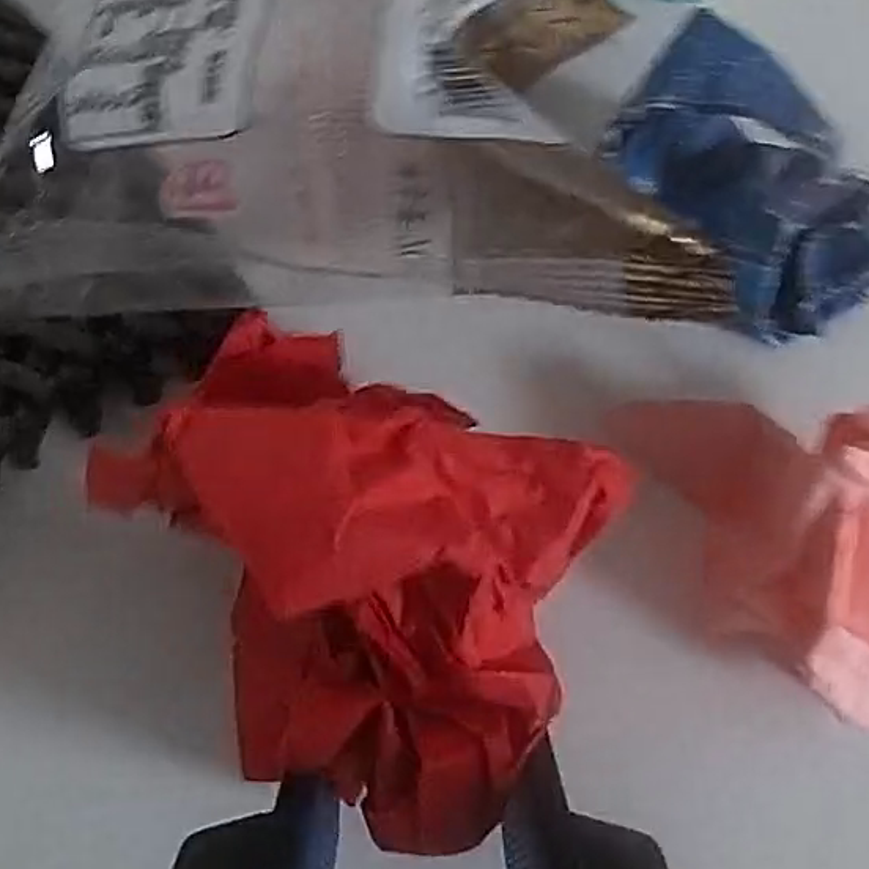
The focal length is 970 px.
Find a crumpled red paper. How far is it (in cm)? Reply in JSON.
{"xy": [389, 559], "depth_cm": 9.4}
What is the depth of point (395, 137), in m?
0.104
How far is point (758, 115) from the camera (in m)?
0.119
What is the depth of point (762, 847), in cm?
12.3
